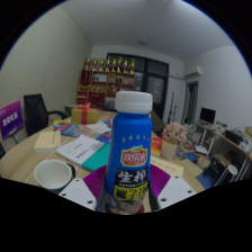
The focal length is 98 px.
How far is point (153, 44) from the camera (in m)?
2.35
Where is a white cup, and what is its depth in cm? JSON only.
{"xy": [52, 173], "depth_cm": 13.9}
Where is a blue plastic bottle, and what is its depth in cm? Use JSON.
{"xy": [132, 146], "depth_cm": 8.9}
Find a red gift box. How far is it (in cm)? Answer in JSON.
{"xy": [82, 114], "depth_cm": 66.1}
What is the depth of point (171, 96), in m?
3.34
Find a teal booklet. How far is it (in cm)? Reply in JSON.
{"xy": [94, 154], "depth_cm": 35.3}
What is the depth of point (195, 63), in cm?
225.4
